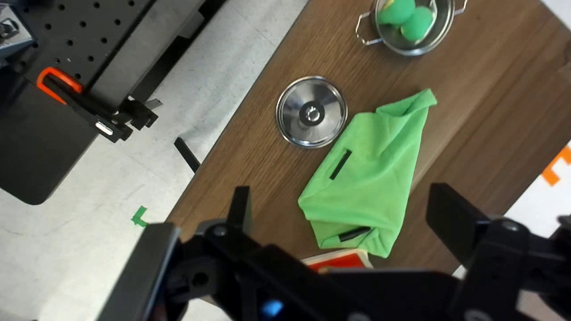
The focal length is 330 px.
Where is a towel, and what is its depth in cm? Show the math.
Position in the image: (353, 197)
Edge pixels: (340, 247), (379, 107)
Size in the image = √((379 - 340)² + (247 - 107)²) = 145 px
Physical size ≈ 22.5 cm
Depth = focal length × physical size / size in the image = 330 × 22.5 / 145 = 51.2 cm
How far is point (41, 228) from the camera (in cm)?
115.6
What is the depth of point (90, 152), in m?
1.086
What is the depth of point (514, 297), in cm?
7.7
